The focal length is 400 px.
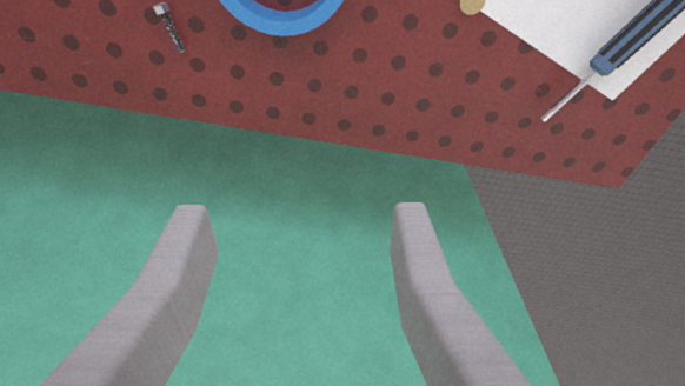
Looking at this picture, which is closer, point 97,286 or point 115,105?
point 115,105

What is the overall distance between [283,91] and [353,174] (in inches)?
14.74

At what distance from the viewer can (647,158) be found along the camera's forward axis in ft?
3.65

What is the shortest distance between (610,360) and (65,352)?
217.6 centimetres

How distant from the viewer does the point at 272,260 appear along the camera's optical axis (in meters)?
0.51

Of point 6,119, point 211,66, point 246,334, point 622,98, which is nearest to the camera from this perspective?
point 211,66

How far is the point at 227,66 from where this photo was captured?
31.2 centimetres

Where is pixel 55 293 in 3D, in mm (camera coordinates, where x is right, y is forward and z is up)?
(-304, 418, -107)

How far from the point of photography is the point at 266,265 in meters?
0.50

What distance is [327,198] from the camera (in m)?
0.63

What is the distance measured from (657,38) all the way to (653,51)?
1.0 centimetres

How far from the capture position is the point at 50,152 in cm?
58.2

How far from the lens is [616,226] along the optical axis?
4.205 ft

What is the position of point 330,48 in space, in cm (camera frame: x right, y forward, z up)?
(-1.0, 30.4, 11.1)

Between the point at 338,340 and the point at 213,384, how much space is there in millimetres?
136

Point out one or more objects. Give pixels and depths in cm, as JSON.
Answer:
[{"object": "screwdriver", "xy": [637, 33], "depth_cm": 28.4}, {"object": "coin", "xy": [472, 0], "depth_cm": 28.2}, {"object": "bolt", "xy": [168, 24], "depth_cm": 28.4}]

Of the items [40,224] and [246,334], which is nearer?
[246,334]

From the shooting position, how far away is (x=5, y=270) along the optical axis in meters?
0.43
